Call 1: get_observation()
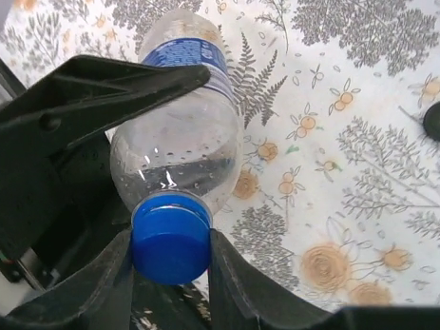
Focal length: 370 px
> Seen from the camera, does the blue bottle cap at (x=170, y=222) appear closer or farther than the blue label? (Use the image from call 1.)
closer
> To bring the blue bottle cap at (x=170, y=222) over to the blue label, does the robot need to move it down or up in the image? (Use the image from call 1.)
up
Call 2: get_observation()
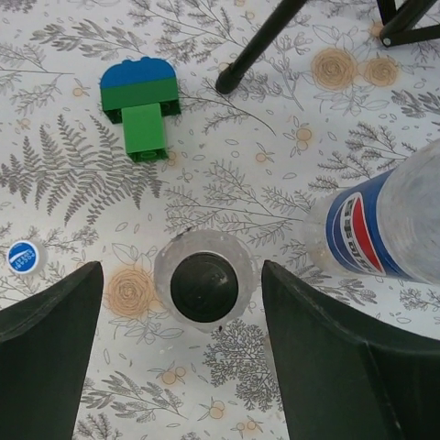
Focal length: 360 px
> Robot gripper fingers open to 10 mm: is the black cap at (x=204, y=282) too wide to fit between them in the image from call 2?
yes
